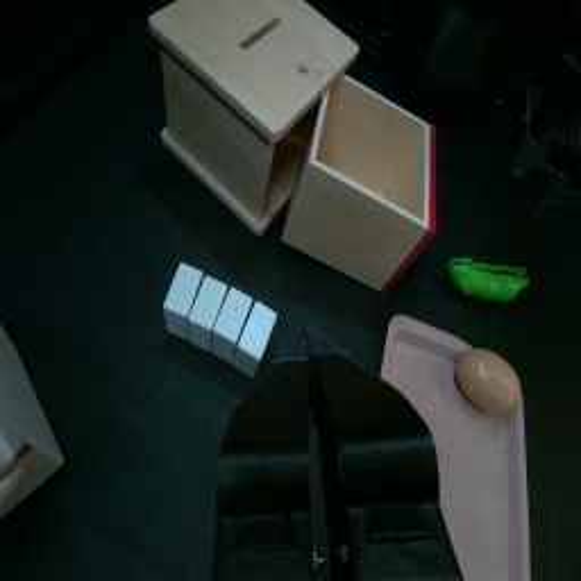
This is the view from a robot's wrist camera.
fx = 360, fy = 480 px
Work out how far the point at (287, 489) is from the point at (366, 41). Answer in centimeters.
around 65.8 cm
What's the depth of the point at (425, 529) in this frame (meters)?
around 0.072 m
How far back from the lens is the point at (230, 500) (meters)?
around 0.069 m
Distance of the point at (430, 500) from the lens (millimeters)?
around 73 mm
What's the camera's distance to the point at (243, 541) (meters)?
around 0.069 m
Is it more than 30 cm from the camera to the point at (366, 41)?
yes
